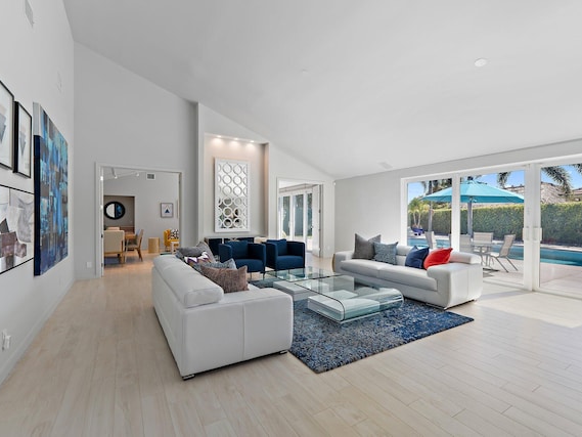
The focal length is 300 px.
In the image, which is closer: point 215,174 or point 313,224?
point 215,174

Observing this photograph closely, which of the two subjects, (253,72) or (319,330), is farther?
(253,72)

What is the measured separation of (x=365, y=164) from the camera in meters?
6.89

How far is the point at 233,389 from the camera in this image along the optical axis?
6.64 feet

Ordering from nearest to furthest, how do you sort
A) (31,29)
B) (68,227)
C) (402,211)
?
(31,29)
(68,227)
(402,211)

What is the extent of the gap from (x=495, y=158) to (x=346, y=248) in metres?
4.12

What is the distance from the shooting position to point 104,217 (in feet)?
33.6

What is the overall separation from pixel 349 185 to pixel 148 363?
657cm

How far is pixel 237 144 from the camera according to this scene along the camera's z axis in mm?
7222

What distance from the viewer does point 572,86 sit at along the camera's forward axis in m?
3.34

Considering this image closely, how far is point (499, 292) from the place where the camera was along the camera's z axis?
4667 mm

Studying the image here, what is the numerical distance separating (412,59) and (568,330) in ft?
11.2

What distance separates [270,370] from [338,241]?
6.36 meters

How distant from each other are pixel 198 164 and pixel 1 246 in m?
4.49

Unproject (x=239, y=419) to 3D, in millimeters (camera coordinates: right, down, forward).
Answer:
(-301, 1176, 1726)

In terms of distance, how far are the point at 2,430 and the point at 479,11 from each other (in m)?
4.68

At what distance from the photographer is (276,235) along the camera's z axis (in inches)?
290

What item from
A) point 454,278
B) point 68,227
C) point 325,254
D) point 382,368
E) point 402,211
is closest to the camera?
point 382,368

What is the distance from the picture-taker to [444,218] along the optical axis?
235 inches

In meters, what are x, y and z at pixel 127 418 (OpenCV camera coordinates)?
(-0.96, 1.17, 1.72)

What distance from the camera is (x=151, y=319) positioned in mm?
3367

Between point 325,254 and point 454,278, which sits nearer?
point 454,278

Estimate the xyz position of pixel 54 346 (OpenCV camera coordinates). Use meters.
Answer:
(-2.17, 1.17, 2.67)
